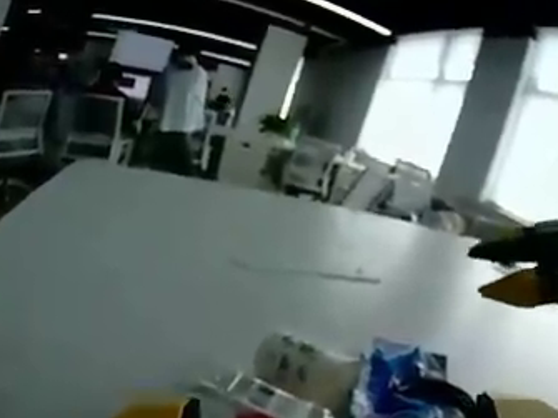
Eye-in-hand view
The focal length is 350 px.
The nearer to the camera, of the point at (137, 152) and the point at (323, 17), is the point at (137, 152).
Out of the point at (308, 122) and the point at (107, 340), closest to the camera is the point at (107, 340).
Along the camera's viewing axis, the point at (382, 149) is 4.10 m out.
